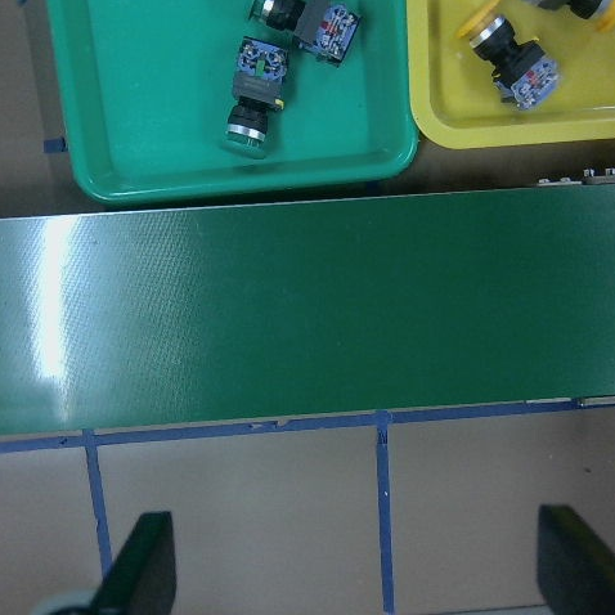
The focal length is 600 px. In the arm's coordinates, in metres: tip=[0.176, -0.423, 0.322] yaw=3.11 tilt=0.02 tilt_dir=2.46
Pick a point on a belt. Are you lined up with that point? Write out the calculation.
Belt: at (279, 319)
Going straight down, the gripper lands at: (319, 344)
Error right in the picture ≈ -0.027 m
Error up in the picture ≈ 0.018 m
Picture right, in the arm's axes = (cos(yaw), sin(yaw)) = (cos(3.11), sin(3.11)) = (-1.000, 0.032)
Picture up, in the arm's axes = (-sin(yaw), cos(yaw)) = (-0.032, -1.000)
Move = error right * picture right + error up * picture up = -0.027 * (-1.000, 0.032) + 0.018 * (-0.032, -1.000) = (0.026, -0.019) m
Goal = tip + move = (0.176, -0.423) + (0.026, -0.019) = (0.202, -0.442) m
Length of the move = sqrt(0.026^2 + (-0.019)^2) = 0.032 m
Lined up (within 0.02 m)? 0.032 >= 0.02, so no
